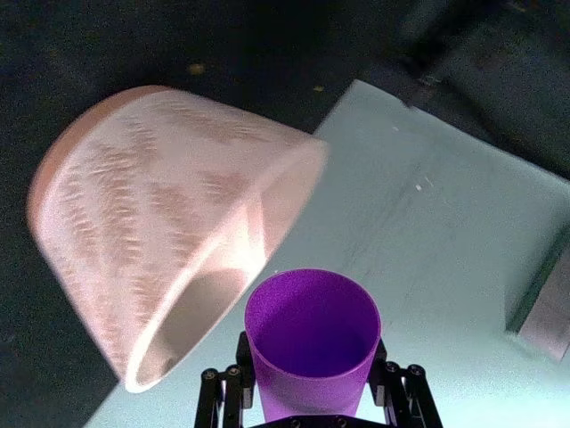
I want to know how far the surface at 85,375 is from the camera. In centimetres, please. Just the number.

31.6

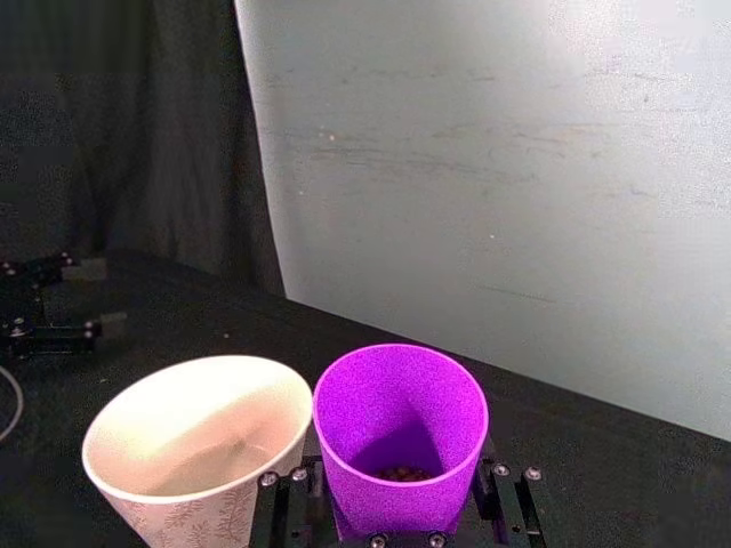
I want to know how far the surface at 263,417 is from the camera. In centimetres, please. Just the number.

33.8

